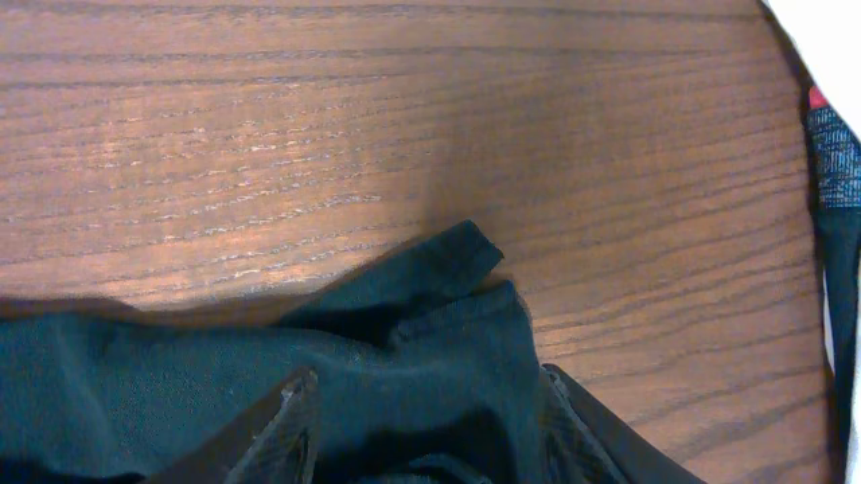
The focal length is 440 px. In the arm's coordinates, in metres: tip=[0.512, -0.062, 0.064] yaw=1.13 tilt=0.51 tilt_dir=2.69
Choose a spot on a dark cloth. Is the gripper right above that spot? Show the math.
Dark cloth: pixel (444, 409)
Spot straight below the gripper: (425, 348)
Error right in the picture ≈ 0.008 m
Error up in the picture ≈ -0.023 m
Picture right, in the arm's axes = (cos(yaw), sin(yaw)) = (cos(1.13), sin(1.13)) = (0.427, 0.904)
Picture up, in the arm's axes = (-sin(yaw), cos(yaw)) = (-0.904, 0.427)
Move = error right × picture right + error up × picture up = 0.008 × (0.427, 0.904) + (-0.023) × (-0.904, 0.427) = (0.024, -0.003) m
Target = tip + move = (0.512, -0.062) + (0.024, -0.003) = (0.536, -0.065) m
Distance to move = √(0.024² + (-0.003)²) = 0.024 m
Lined up (within 0.02 m)? 0.024 ≥ 0.02, so no
